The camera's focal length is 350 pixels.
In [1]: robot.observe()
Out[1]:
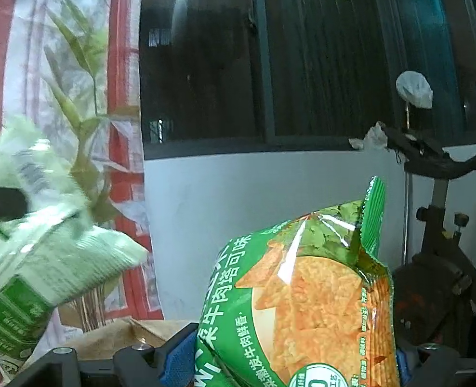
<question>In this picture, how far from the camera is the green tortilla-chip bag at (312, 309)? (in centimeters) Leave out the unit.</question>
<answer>9.7</answer>
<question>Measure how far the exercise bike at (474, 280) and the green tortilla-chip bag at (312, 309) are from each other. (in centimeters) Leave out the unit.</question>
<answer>113.4</answer>
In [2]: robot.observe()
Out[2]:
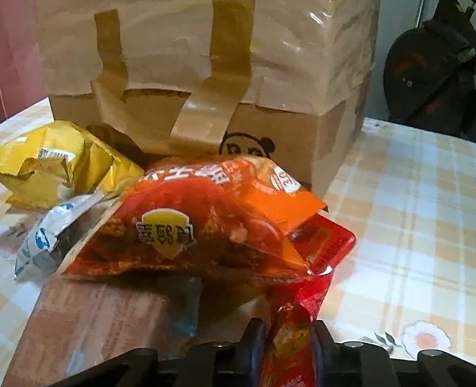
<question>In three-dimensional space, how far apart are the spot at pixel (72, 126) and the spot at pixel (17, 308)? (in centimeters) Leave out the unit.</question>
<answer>14.2</answer>
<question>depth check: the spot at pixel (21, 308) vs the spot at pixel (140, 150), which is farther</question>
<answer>spot at pixel (140, 150)</answer>
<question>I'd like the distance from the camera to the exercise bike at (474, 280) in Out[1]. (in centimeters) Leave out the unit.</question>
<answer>93.5</answer>
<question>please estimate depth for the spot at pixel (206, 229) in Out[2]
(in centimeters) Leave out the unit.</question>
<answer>15.8</answer>
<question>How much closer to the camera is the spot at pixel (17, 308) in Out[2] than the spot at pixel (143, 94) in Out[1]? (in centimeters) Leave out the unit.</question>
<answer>111.2</answer>
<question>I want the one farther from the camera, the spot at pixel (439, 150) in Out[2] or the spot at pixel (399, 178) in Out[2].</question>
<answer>spot at pixel (439, 150) in Out[2]</answer>
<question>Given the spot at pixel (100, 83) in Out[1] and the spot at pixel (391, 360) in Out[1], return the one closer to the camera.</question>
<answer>spot at pixel (391, 360) in Out[1]</answer>
